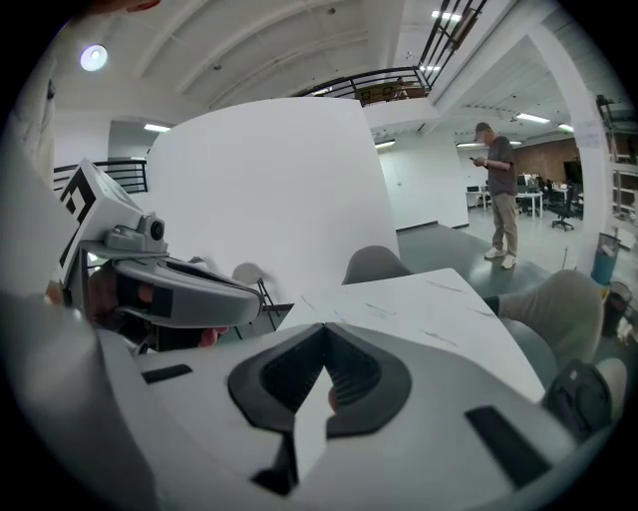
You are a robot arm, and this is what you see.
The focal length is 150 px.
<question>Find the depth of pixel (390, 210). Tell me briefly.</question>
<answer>It's roughly 1.30 m from the lens.</answer>
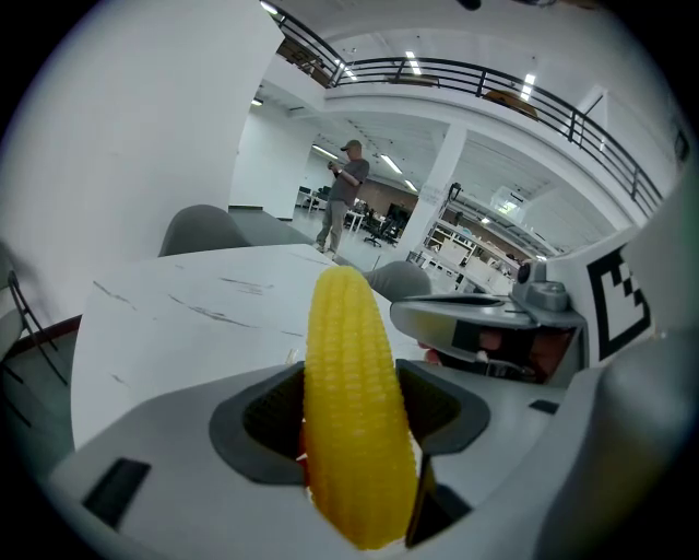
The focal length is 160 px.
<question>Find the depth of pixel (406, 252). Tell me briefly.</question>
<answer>It's roughly 2.02 m from the lens.</answer>
